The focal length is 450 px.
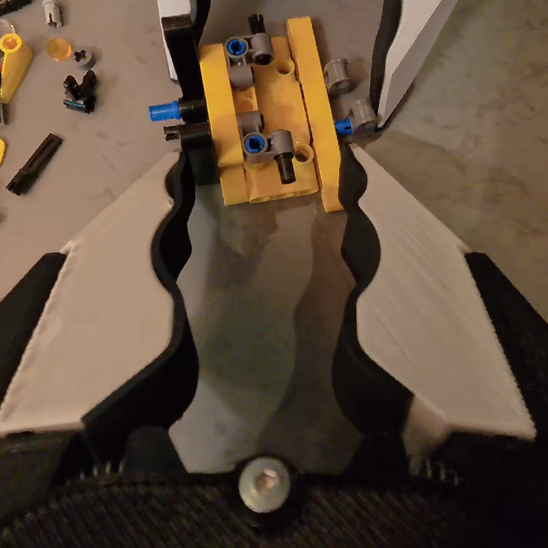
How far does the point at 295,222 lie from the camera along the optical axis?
0.491ft

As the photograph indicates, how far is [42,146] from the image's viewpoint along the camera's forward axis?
0.472 feet

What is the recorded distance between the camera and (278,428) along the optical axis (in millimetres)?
146

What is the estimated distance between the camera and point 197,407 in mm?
145

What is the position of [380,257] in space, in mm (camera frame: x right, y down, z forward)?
(22, -4, 92)

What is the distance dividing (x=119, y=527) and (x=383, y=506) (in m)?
0.029

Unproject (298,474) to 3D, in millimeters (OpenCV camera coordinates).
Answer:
(3, 24, 61)

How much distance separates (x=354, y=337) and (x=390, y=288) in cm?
1.4

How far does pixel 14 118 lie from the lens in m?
0.148

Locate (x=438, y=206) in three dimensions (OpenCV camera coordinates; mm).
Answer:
(57, -24, 152)

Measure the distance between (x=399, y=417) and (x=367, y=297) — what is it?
0.021 metres

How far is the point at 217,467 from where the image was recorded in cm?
14.4

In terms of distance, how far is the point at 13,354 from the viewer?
2.93 inches

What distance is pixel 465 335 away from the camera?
0.078 meters

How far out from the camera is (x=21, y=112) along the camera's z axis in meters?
0.148

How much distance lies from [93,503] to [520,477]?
5.2cm
